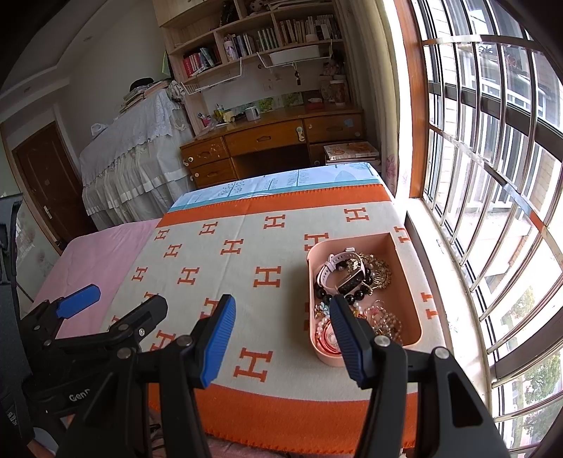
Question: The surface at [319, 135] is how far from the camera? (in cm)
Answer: Close to 110.0 centimeters.

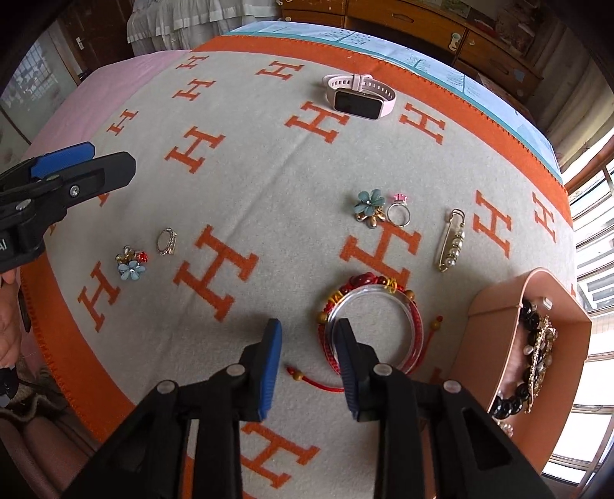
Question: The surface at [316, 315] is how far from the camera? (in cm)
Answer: Close to 13.0 centimeters.

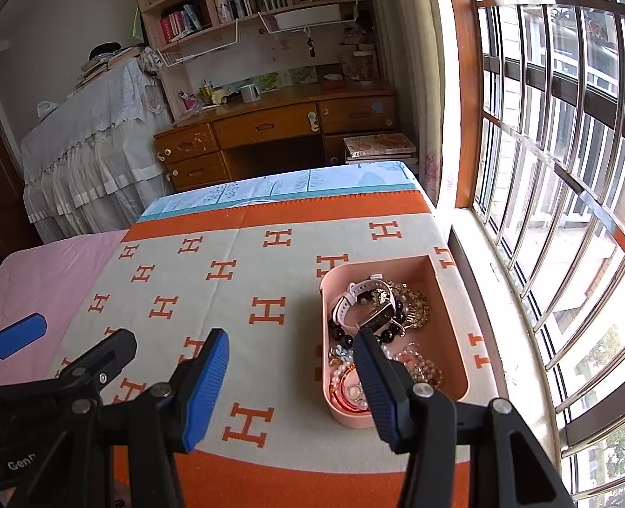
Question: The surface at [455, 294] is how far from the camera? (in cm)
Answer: Close to 32.4 centimeters.

